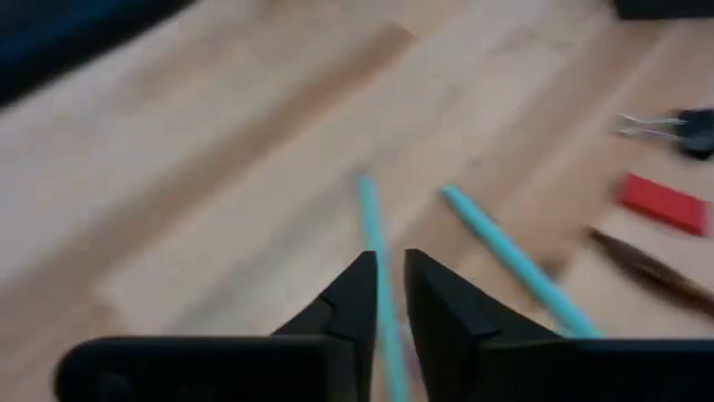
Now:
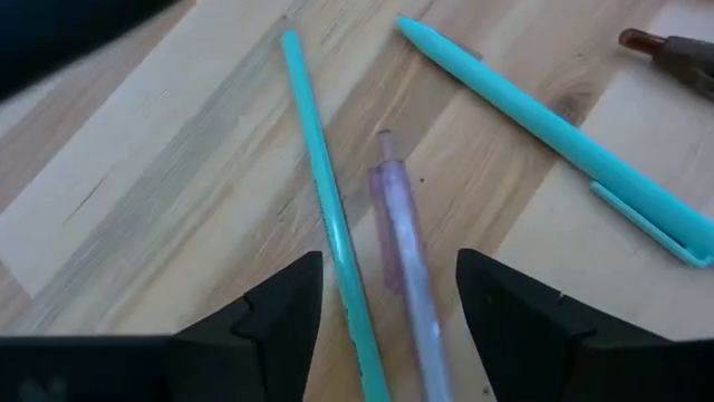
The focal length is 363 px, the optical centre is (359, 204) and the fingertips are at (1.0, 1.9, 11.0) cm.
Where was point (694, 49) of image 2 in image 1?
[630, 250]
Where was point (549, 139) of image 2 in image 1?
[531, 284]
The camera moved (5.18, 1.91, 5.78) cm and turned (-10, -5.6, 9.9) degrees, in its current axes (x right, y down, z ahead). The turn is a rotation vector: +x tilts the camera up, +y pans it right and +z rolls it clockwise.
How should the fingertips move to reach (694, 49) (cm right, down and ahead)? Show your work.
Match in image 1: (630, 250)
Lens distortion: small
Corrected for the turn = (630, 250) rotated by (10, 5.6, -9.9) degrees = (690, 133)
Shift in y = 133 - 49 = 84 px
Pixels from centre = 133 - 204 = -71 px
Depth = (focal length × move down - pixels from centre × move ahead) / shift = (363 × 1.91 - (-71) × 5.78) / 84 = (693.33 - (-410.38)) / 84 = 1103.71 / 84 = 13.1 cm
Right of the camera ≈ 12.2 cm
Down from the camera ≈ -5.7 cm
Offset = (right, down, depth) - fingertips = (12.2, -5.7, 13.1) - (1.0, 1.9, 11.0) = (11.2, -7.6, 2.1) cm
Between the fingers? no
